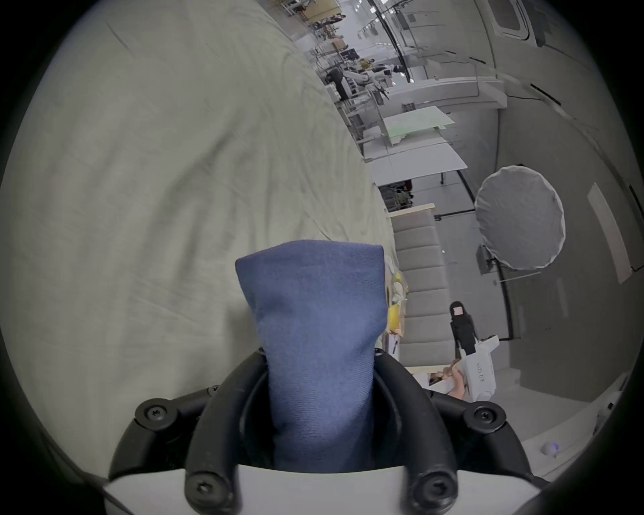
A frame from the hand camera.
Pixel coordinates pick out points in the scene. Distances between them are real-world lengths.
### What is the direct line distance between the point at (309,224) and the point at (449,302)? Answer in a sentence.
I get 43.7 inches.

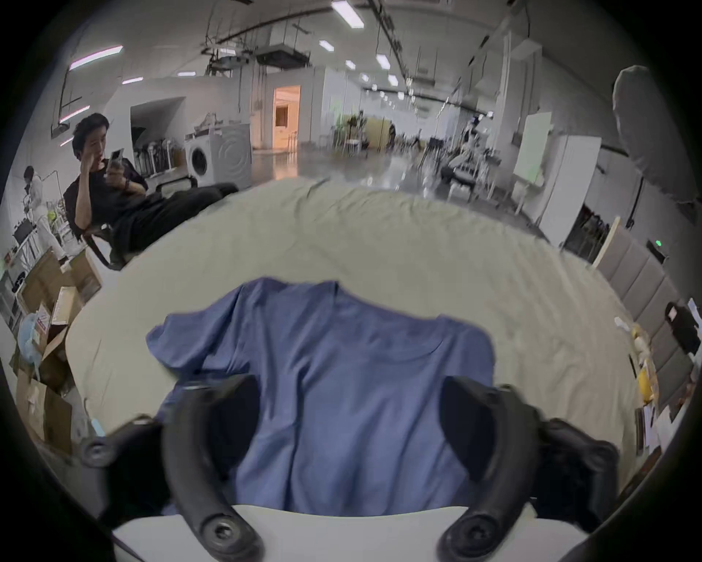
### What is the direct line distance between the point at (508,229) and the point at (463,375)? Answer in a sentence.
I get 32.3 inches.

